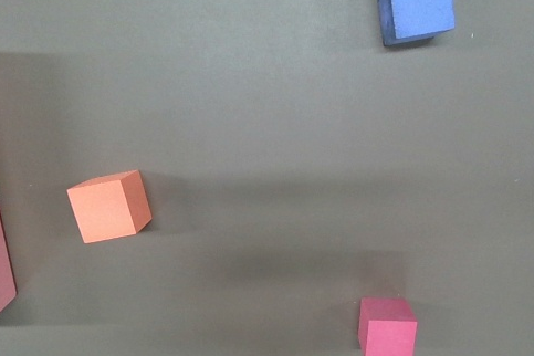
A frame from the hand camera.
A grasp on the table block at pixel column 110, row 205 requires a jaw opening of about 8.0 cm.
